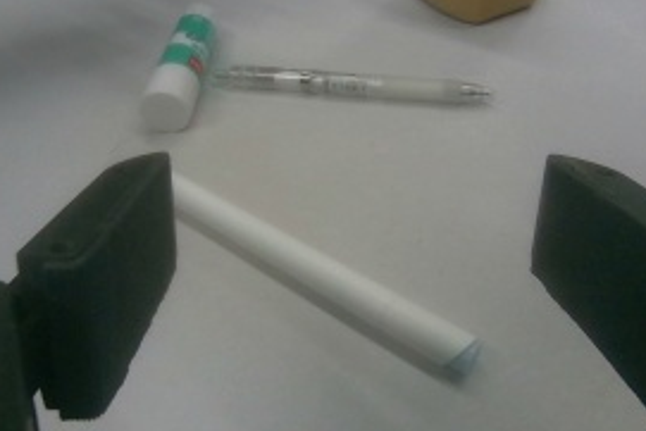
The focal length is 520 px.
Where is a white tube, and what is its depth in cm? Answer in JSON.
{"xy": [425, 332], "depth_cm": 15.8}
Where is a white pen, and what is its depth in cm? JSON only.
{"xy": [442, 91], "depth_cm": 25.5}
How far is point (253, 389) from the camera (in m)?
0.162
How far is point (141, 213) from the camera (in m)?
0.081
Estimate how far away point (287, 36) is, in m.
0.329
